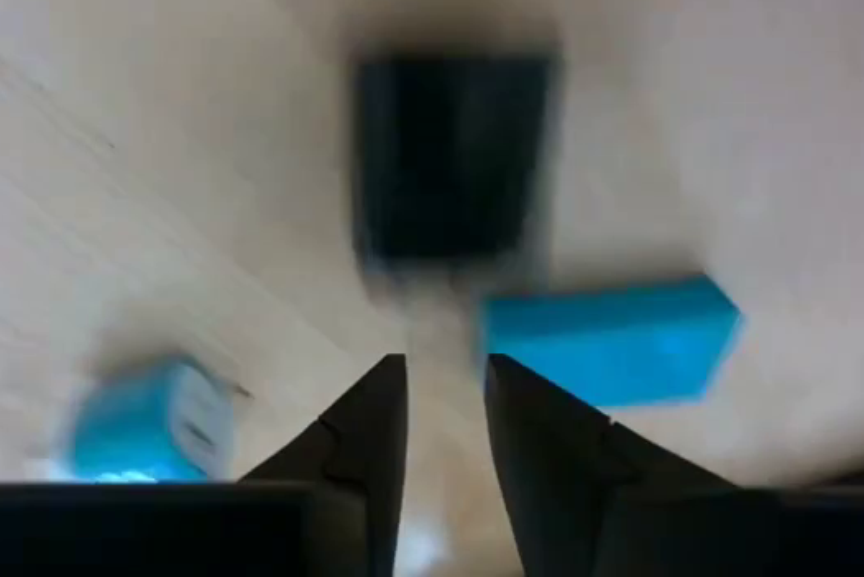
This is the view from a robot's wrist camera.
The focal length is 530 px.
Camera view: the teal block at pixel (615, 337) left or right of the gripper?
Confirmed: right.
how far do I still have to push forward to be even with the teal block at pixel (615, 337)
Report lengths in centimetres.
Approx. 1.8 cm.
